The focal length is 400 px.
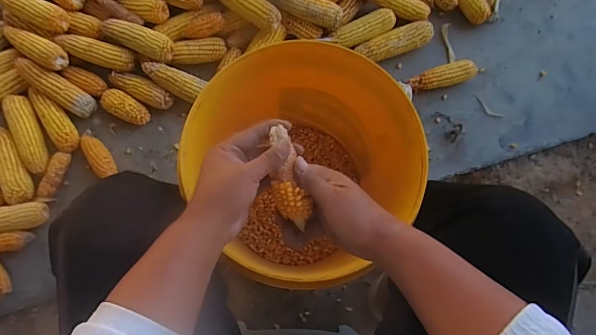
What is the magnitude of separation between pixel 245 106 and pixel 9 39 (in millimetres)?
577

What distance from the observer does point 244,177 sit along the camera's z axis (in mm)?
366

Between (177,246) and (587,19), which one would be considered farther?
(587,19)

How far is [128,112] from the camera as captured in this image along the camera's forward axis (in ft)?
2.663

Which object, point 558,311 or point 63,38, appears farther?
point 63,38

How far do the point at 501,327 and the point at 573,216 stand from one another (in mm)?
672

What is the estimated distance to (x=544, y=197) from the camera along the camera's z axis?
84.6 centimetres

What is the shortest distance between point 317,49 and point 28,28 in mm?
685

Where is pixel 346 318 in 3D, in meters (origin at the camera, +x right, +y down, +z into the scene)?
(0.096, 0.300, 0.798)

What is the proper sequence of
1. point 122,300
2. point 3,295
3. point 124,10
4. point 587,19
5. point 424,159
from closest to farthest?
point 122,300 < point 424,159 < point 3,295 < point 124,10 < point 587,19

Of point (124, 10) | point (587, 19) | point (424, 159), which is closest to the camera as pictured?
point (424, 159)

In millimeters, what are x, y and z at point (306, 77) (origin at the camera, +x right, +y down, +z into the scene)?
(12, -133, 592)

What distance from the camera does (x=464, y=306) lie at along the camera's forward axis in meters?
0.316

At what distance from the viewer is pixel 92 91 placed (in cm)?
82.1

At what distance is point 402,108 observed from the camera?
515 mm

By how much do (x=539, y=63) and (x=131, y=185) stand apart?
90.9cm

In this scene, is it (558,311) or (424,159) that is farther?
(424,159)

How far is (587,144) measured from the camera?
0.866m

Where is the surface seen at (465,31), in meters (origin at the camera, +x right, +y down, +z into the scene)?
(0.390, -0.315, 0.931)

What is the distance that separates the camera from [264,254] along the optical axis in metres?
0.730

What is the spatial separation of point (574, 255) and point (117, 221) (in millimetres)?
437

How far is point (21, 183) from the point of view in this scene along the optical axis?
77.2 cm

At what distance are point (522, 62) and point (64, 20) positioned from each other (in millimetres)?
987
